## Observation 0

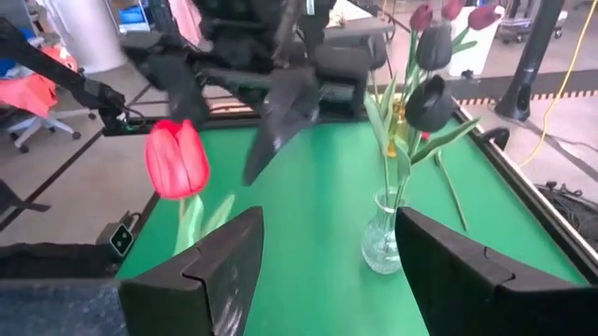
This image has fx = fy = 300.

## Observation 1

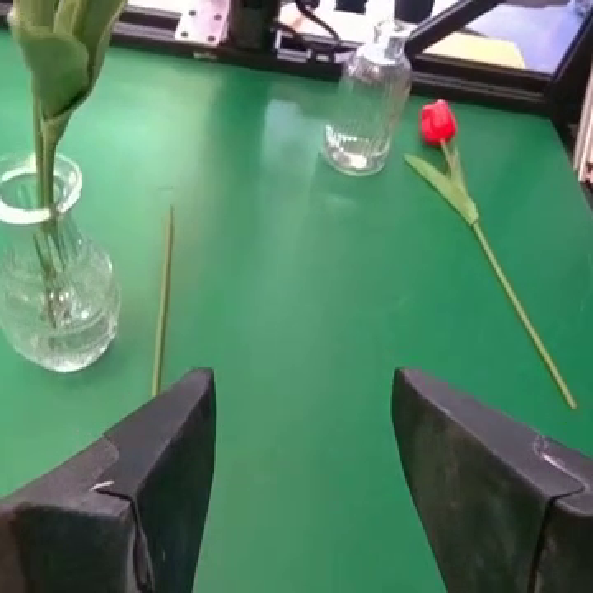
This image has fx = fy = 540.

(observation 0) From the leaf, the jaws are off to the left as seen in the photo.
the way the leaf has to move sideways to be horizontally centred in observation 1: left.
